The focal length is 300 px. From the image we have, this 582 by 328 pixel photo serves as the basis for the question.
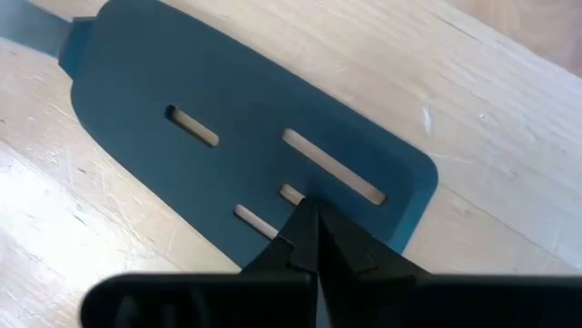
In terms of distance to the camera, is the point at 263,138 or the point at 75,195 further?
the point at 75,195

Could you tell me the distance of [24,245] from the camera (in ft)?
0.460

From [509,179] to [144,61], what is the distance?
0.125 metres

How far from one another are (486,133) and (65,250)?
0.176 m

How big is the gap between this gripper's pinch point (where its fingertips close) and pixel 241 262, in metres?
0.035

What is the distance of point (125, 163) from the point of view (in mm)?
115

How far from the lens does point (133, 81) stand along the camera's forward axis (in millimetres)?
106

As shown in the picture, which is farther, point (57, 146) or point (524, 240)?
point (57, 146)

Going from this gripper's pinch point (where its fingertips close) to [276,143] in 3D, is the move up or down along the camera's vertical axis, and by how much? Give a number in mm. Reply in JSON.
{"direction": "up", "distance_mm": 25}

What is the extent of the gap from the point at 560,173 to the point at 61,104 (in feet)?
0.572

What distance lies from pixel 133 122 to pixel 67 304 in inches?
4.06

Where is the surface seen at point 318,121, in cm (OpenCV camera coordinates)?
(0.9, -1.3, 9.4)

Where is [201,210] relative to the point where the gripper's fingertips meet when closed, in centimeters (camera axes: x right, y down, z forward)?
(-4.4, -0.1, 0.2)

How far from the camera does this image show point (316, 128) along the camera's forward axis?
0.311 ft

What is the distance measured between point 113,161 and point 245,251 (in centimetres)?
6.4

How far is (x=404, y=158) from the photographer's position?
91mm

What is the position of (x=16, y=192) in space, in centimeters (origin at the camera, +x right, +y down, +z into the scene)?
(-12.5, 1.3, 13.4)

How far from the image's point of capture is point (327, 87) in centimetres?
9.3

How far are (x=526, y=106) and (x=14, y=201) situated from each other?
0.204m

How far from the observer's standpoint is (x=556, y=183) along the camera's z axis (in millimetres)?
86

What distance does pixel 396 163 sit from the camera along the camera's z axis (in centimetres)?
9.2

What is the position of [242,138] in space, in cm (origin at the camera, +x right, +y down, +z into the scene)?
(-1.6, -0.9, 10.1)

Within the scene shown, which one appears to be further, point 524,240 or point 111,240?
point 111,240

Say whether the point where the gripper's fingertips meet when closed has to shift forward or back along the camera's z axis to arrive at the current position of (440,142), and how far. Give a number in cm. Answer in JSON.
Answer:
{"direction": "back", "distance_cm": 1.9}

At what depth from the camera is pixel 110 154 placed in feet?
0.381
